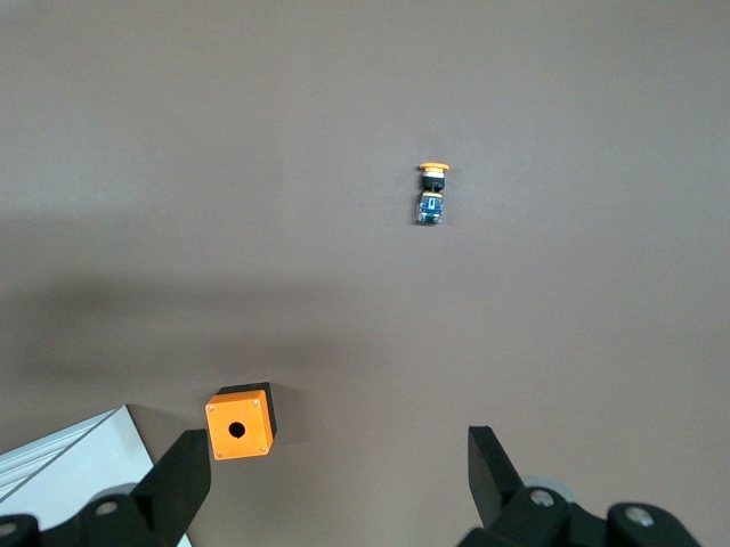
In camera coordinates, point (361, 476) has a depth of 0.65 meters.
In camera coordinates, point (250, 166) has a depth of 0.60 meters.
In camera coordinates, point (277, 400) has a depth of 0.63 meters.
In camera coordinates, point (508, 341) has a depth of 0.62 meters.
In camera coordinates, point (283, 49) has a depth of 0.58 meters.
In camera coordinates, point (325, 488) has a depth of 0.65 meters.
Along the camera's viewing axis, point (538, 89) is 0.58 meters out.
